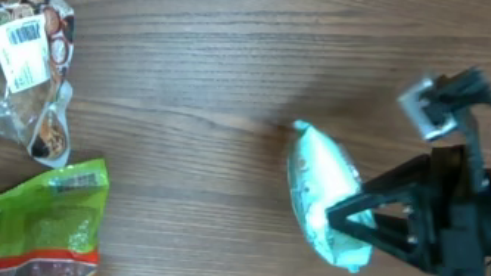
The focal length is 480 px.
The gripper tips — how far from the packet at 34,223?
=> 32.3 cm.
